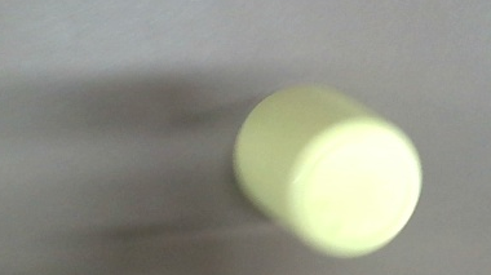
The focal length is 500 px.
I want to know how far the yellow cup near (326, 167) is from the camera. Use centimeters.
19.6 centimeters.

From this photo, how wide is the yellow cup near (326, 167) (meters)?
0.060 meters.

